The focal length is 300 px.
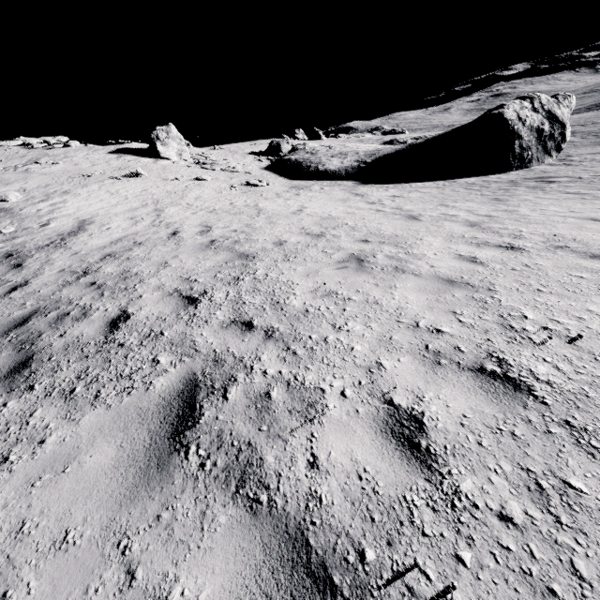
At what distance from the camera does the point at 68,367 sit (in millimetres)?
3586

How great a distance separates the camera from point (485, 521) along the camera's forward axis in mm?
1765

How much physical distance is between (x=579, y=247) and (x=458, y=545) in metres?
5.98

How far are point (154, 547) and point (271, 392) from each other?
52.9 inches

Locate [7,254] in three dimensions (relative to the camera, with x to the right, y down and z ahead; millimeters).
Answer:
(-8858, -1375, 9070)

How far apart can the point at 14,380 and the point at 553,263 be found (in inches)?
303

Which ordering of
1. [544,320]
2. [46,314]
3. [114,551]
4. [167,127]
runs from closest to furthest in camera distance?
1. [114,551]
2. [544,320]
3. [46,314]
4. [167,127]

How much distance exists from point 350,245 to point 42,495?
6103 mm

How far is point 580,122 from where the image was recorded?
125 feet

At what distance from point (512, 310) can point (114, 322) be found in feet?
17.6

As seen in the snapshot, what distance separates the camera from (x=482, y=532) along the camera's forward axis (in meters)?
1.72

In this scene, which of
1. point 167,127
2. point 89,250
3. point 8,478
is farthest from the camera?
point 167,127

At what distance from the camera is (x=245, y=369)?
3166 millimetres

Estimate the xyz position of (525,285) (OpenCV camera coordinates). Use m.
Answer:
(3.20, -0.21, 4.26)

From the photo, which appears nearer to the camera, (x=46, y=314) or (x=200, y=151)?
(x=46, y=314)

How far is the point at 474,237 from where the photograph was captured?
21.3 feet

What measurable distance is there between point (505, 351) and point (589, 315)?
1372 millimetres

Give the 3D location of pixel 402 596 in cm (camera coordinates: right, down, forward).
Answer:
(52, 151, 153)

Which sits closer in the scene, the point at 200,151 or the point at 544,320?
the point at 544,320

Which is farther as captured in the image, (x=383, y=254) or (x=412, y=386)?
(x=383, y=254)

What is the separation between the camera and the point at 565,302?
3.75 metres

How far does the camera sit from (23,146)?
95.3ft

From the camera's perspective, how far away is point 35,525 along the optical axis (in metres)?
2.04
